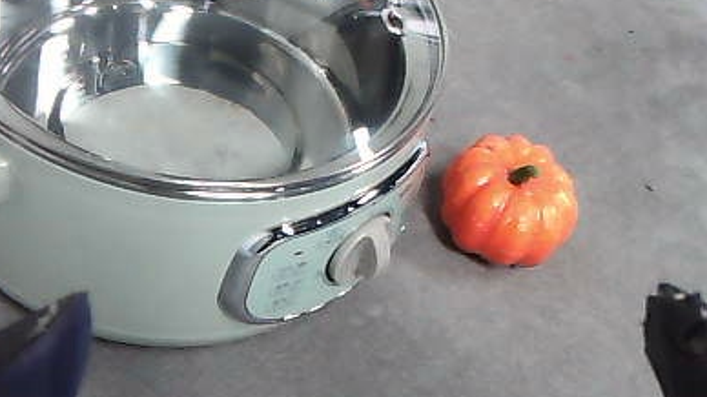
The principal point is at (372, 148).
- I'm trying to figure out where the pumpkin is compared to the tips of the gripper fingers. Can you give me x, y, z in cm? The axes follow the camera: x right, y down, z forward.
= [8.1, 0.4, 34.8]
